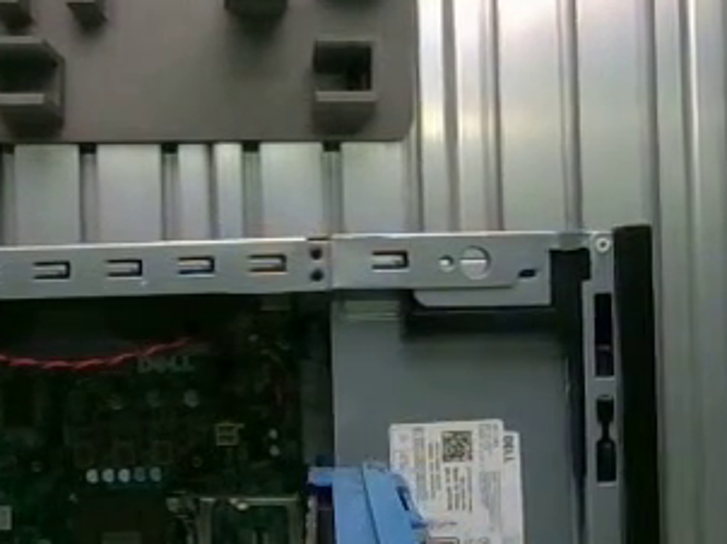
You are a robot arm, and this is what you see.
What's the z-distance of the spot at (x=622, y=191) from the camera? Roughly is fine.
0.48 m

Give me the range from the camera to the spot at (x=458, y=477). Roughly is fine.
0.31 m

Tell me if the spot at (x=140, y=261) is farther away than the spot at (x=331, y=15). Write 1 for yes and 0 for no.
0

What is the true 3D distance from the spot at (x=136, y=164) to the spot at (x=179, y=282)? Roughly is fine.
0.19 m

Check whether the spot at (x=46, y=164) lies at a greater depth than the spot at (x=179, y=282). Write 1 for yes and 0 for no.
1

